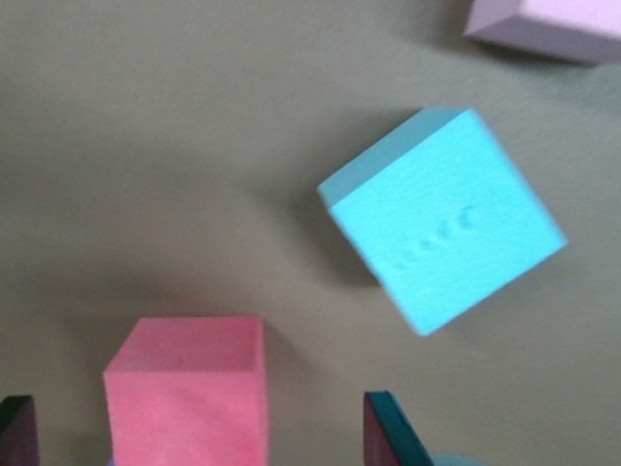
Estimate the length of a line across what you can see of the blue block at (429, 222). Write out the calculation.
Physical size ≈ 6.0 cm
Opposite edges: (368, 267), (513, 163)
Size in the image = √((513 - 368)² + (267 - 163)²) = 178 px
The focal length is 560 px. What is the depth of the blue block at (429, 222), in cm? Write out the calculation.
Distance from the camera = focal length · physical size / size in the image = 560 · 6.0 / 178 = 18.9 cm
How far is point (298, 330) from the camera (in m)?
0.26
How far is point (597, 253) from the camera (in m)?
0.24
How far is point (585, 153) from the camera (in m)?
0.24
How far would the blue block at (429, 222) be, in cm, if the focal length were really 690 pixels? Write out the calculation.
Distance from the camera = focal length · physical size / size in the image = 690 · 6.0 / 178 = 23.3 cm
